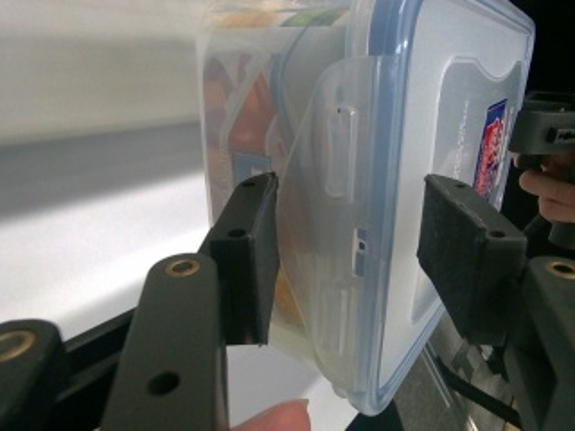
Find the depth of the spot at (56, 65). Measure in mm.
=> 276 millimetres
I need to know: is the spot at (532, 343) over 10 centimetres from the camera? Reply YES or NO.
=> NO
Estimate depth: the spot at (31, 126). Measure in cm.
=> 25.3 centimetres
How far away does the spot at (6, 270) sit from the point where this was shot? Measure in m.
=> 0.228 metres
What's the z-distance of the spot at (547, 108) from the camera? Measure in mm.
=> 239 millimetres
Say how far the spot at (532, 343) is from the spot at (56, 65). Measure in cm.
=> 31.3 centimetres
